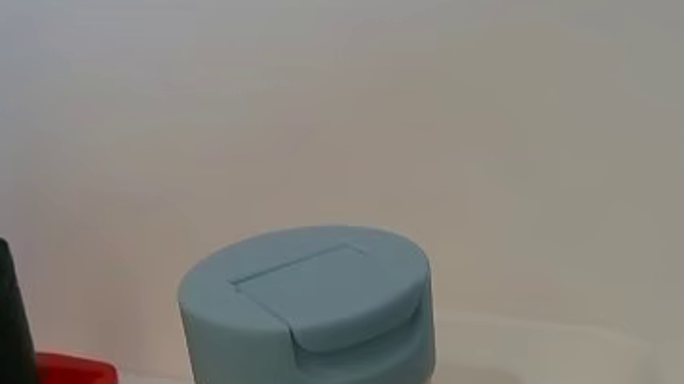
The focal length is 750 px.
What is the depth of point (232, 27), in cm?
43.6
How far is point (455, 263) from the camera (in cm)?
46.7
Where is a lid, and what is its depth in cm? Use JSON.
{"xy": [306, 322], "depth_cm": 11.9}
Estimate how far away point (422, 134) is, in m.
0.436
